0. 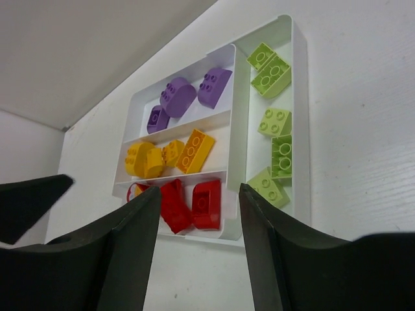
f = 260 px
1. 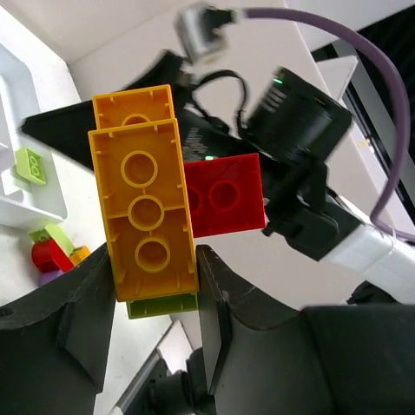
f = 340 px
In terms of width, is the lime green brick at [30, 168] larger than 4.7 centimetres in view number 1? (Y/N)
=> N.
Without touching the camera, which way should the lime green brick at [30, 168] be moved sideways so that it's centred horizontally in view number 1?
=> Right.
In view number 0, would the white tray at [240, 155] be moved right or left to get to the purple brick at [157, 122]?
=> Left.
